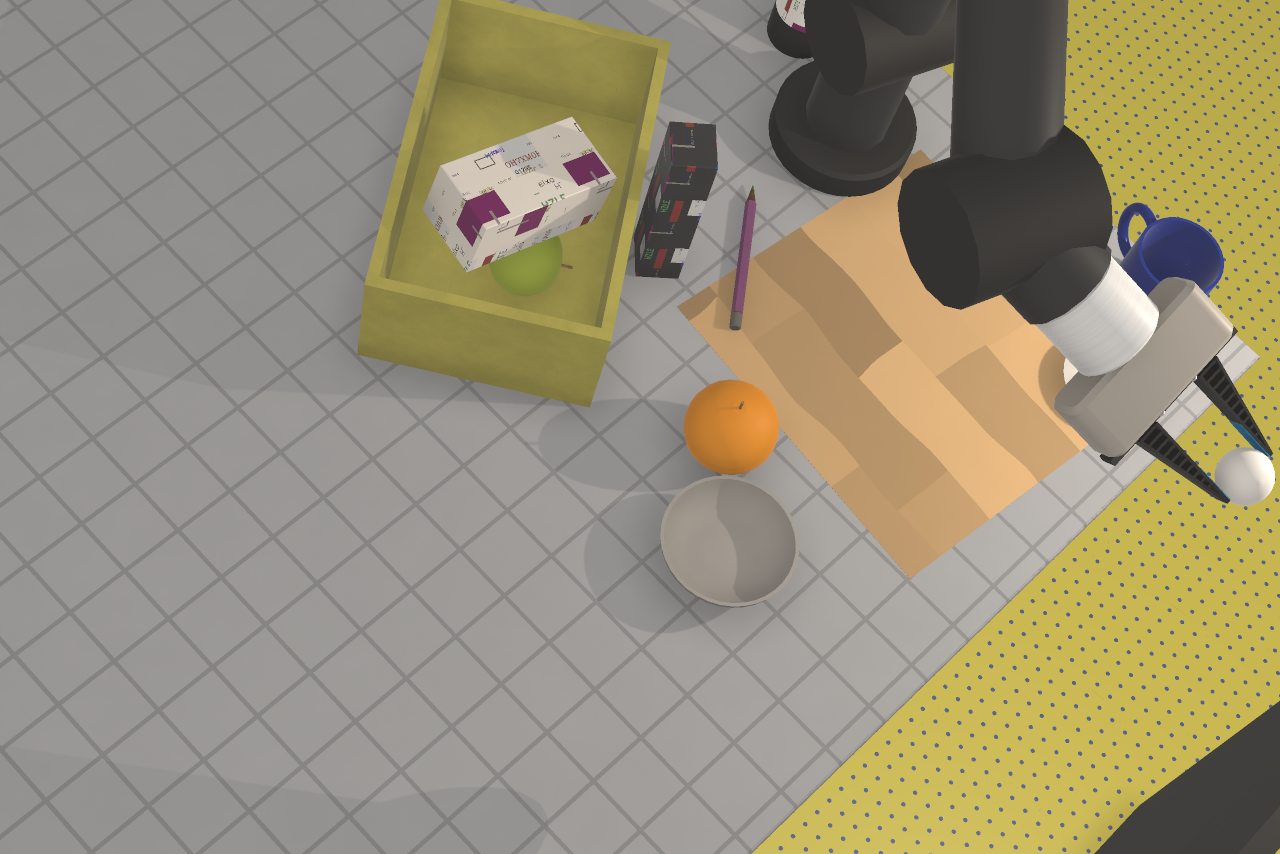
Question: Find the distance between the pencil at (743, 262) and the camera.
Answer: 6.2 feet.

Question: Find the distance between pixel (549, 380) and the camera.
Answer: 5.9 feet.

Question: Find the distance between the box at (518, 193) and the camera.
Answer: 5.7 feet.

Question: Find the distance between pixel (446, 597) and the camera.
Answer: 5.7 feet.

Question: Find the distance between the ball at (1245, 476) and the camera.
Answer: 5.1 feet.

